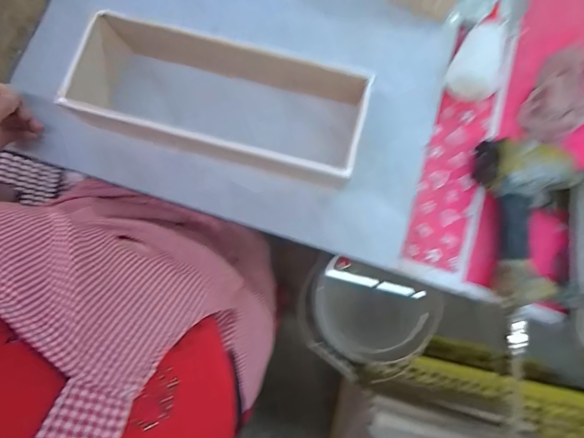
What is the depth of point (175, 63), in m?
0.393
